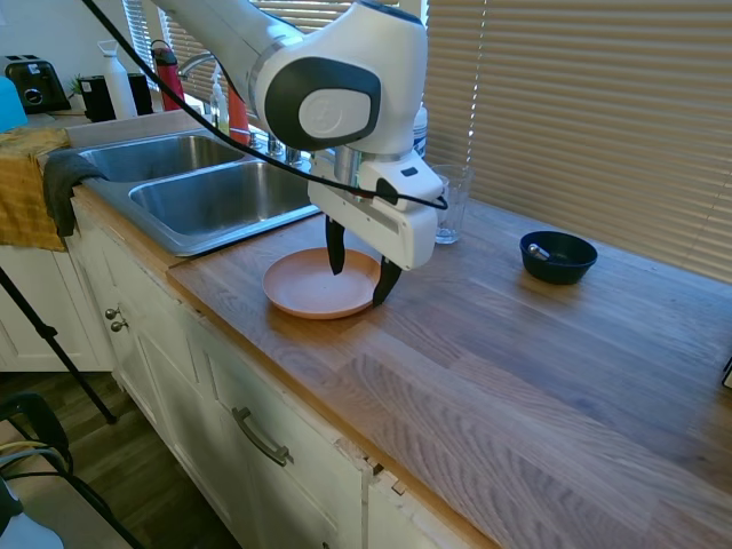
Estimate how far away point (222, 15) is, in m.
0.426
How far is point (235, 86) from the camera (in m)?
0.467
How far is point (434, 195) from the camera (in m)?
0.480
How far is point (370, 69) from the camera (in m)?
0.404
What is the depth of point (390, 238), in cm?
51.6
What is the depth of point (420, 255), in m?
0.502
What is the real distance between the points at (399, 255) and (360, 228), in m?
0.068
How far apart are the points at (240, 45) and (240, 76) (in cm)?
3.2
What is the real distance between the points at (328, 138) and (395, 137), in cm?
8.5
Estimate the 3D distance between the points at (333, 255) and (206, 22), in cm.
31.5
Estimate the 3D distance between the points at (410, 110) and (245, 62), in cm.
16.5
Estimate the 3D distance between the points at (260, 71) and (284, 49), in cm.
2.9
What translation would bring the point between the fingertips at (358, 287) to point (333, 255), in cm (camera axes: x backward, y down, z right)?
0.2, -4.5, -3.5
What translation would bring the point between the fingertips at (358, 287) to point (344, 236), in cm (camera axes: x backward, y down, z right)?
1.5, -7.1, -1.9
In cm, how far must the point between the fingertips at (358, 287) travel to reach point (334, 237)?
7.9
